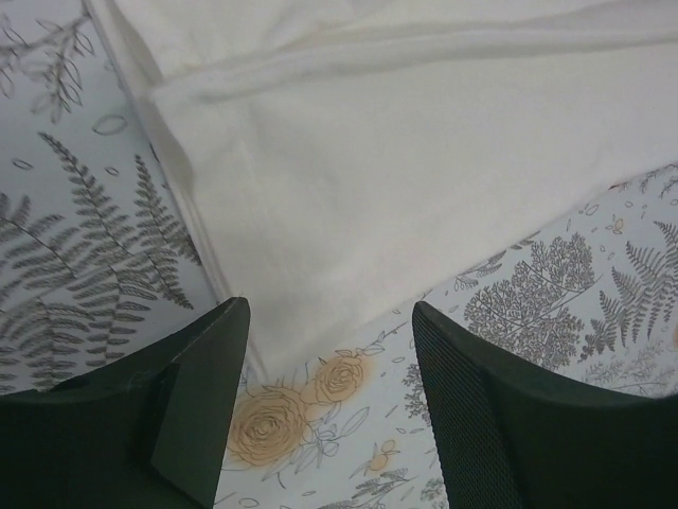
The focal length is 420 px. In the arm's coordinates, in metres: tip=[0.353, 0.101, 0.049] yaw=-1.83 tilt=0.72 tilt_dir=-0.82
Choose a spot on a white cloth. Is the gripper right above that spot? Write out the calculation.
White cloth: pixel (346, 164)
Going straight down, the gripper lands at: (292, 278)
Error right in the picture ≈ 0.026 m
Error up in the picture ≈ 0.048 m
Picture right, in the arm's axes = (cos(yaw), sin(yaw)) = (cos(-1.83), sin(-1.83)) = (-0.256, -0.967)
Picture up, in the arm's axes = (-sin(yaw), cos(yaw)) = (0.967, -0.256)
Move = error right · picture right + error up · picture up = 0.026 · (-0.256, -0.967) + 0.048 · (0.967, -0.256) = (0.040, -0.037) m
Target = tip + move = (0.353, 0.101) + (0.040, -0.037) = (0.393, 0.064) m
Distance to move = √(0.040² + (-0.037)²) = 0.054 m
Lined up (within 0.02 m)? 0.054 ≥ 0.02, so no
